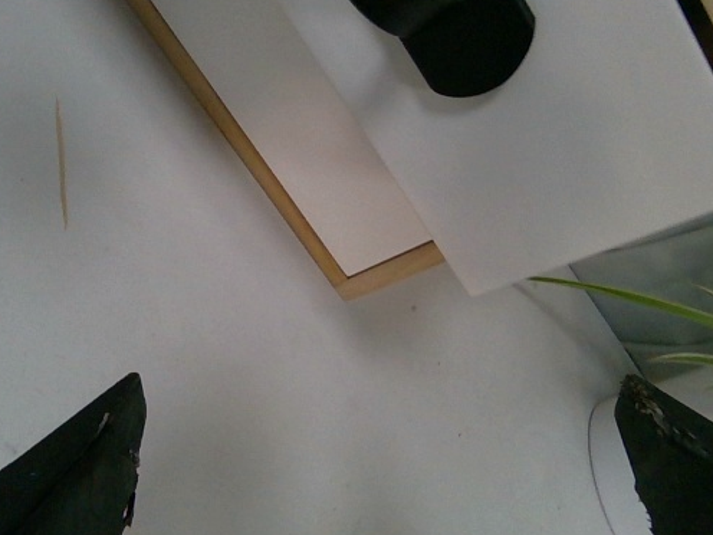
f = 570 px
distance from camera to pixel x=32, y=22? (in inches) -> 9.1 in
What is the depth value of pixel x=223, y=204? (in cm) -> 27.4 cm
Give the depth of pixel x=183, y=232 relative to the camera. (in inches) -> 9.9 in
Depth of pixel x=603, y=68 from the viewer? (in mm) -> 127 mm
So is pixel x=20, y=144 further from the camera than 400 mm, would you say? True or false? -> false
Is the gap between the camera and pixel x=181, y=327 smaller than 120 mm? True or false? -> false
